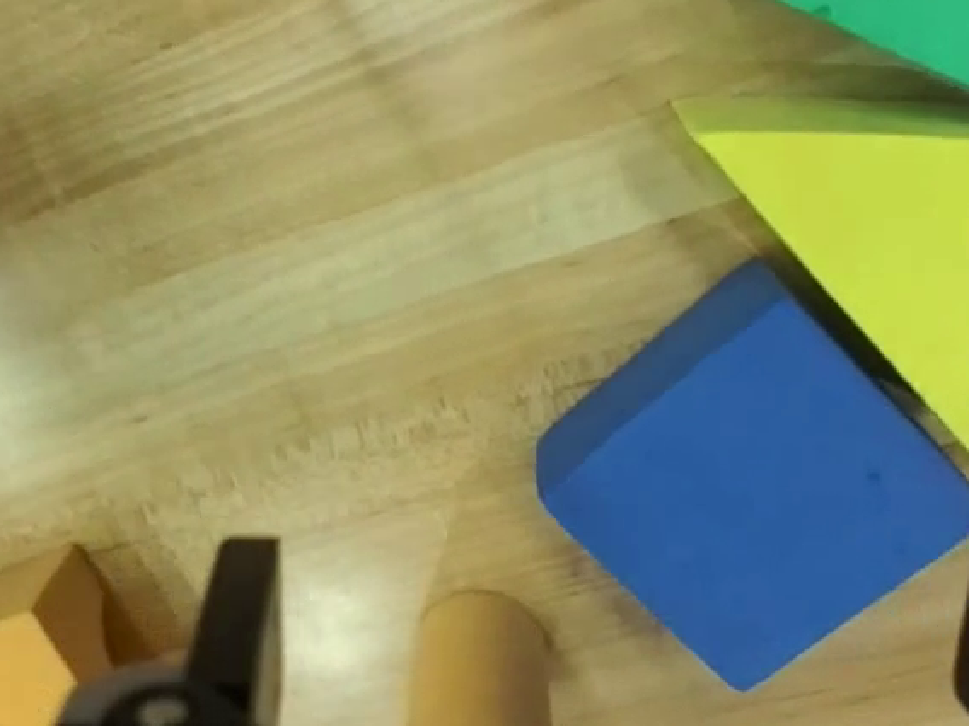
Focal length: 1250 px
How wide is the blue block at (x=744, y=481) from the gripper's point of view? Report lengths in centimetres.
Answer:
7.3 cm
